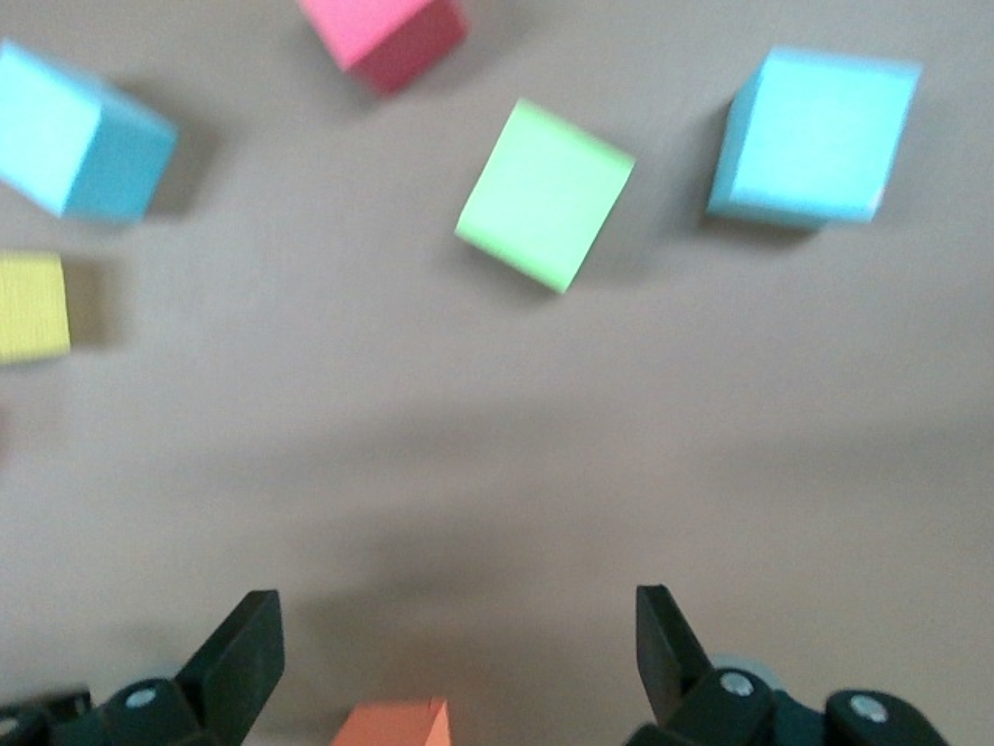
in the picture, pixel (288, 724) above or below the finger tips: below
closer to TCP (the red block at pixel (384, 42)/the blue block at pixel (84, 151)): red block
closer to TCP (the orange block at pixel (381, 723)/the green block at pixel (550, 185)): green block
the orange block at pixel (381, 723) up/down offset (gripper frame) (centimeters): 18.6 down
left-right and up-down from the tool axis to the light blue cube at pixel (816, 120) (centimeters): 14.7 right; 15.7 up
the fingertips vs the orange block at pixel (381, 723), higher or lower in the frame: higher
